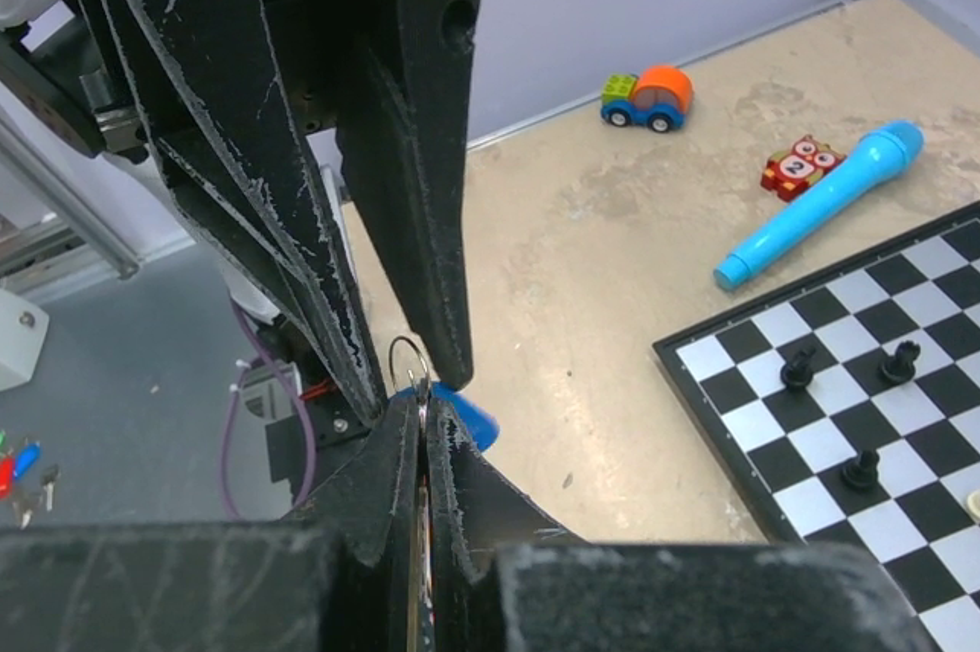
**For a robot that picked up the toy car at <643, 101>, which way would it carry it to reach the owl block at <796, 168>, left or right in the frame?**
Right.

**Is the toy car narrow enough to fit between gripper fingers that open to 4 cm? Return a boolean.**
False

